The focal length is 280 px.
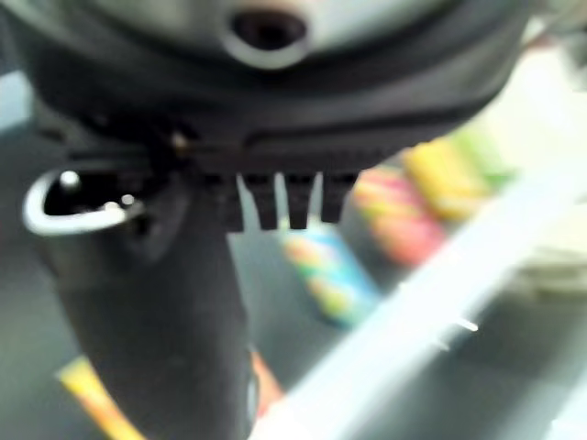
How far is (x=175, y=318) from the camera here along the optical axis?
65 mm

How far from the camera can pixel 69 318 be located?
0.204 ft

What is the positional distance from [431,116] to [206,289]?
63mm

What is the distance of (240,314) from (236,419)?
0.136 feet

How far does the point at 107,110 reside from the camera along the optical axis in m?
0.05

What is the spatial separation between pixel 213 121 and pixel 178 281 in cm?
3.5

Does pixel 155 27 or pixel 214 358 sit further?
pixel 214 358

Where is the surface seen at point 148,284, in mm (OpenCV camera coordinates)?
(-31, 12, 58)

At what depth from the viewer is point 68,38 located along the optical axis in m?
0.04

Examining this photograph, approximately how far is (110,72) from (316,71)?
0.03m

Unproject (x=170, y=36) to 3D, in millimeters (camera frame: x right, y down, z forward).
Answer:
(-18, -28, 39)

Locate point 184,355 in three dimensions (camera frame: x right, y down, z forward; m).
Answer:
(-0.028, 0.032, 0.071)

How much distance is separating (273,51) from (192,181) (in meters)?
0.03

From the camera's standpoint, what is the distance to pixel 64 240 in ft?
0.16

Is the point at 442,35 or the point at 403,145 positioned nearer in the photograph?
the point at 442,35

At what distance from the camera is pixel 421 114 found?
0.05m

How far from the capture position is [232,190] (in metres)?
0.10

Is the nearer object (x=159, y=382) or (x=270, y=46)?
(x=270, y=46)

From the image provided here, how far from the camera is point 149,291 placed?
59mm

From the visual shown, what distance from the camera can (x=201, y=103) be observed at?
1.91 inches

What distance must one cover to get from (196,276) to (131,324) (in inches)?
0.66
